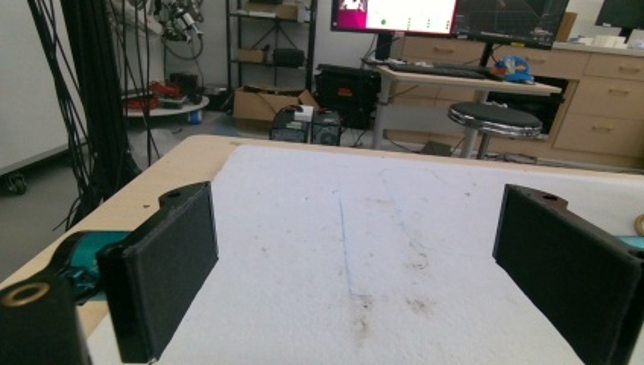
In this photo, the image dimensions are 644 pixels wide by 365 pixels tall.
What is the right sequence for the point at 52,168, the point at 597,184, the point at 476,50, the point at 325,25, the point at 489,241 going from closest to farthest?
the point at 489,241 < the point at 597,184 < the point at 52,168 < the point at 476,50 < the point at 325,25

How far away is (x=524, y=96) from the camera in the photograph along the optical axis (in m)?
2.57

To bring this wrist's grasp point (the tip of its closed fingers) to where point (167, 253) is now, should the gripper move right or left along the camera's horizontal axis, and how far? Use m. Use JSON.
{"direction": "left", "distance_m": 0.043}

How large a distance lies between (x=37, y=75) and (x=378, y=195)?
79.35 inches

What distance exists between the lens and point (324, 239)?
26.8 centimetres

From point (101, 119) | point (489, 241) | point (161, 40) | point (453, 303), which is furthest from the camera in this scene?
point (161, 40)

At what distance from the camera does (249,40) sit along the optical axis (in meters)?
3.20

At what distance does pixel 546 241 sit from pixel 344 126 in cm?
284.6

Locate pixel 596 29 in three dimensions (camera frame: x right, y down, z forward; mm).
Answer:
(2195, -1226, 2625)

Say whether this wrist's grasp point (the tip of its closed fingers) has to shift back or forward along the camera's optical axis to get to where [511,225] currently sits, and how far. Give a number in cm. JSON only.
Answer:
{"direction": "back", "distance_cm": 1.8}

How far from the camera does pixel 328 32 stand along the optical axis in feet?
9.92

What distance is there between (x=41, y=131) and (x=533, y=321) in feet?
7.10

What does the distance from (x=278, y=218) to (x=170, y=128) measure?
8.298ft

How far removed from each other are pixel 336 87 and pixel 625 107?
7.207ft

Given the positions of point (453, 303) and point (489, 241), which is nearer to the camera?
point (453, 303)

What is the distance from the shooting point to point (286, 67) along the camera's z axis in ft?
9.99

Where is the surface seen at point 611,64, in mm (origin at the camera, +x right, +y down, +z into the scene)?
(2097, -856, 2375)

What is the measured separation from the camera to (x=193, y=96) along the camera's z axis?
2816 millimetres

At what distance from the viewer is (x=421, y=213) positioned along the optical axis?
0.32 metres

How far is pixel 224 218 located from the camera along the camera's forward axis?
0.29m

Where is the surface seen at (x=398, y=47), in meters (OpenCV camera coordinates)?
(0.590, -1.039, 2.538)

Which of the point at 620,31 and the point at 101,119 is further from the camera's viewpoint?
the point at 620,31

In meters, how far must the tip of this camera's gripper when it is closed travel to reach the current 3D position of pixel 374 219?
0.20

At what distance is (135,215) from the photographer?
310 mm

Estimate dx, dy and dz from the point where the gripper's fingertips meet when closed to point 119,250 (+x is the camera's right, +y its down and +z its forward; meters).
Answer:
(-0.047, 0.005, -0.053)

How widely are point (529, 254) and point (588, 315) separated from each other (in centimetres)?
2.1

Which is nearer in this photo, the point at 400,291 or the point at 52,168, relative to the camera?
the point at 400,291
